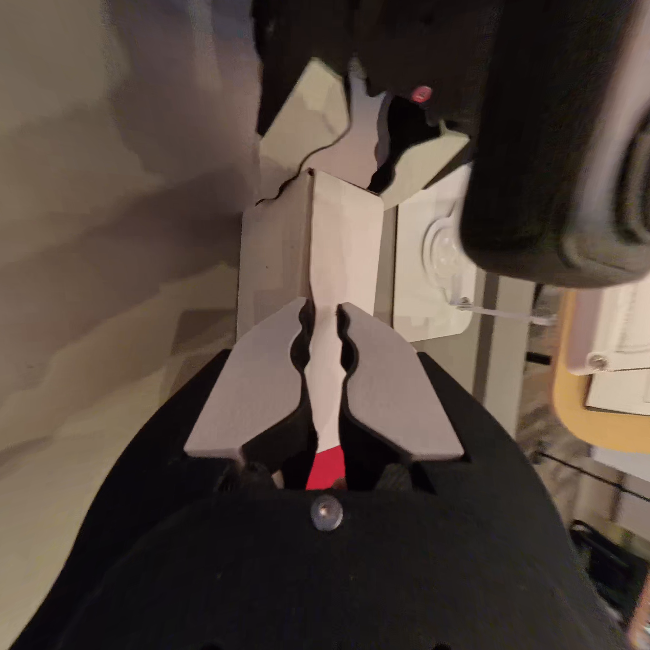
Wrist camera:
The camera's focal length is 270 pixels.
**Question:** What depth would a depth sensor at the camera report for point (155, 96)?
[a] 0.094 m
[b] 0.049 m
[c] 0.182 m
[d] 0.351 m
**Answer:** [c] 0.182 m

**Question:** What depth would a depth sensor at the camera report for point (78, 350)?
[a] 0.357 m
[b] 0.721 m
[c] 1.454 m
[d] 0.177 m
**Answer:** [d] 0.177 m

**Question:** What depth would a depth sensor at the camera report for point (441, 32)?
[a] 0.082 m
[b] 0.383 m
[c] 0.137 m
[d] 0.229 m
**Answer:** [a] 0.082 m

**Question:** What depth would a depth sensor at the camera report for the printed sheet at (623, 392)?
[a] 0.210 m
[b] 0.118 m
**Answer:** [a] 0.210 m

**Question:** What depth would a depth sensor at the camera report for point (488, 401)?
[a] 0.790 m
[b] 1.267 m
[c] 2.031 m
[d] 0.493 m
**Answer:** [d] 0.493 m

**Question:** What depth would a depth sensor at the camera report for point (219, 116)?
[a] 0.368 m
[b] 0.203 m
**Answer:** [b] 0.203 m

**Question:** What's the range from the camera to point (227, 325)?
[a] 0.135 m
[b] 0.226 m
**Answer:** [b] 0.226 m

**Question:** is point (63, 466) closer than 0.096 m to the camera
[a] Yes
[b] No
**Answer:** [b] No

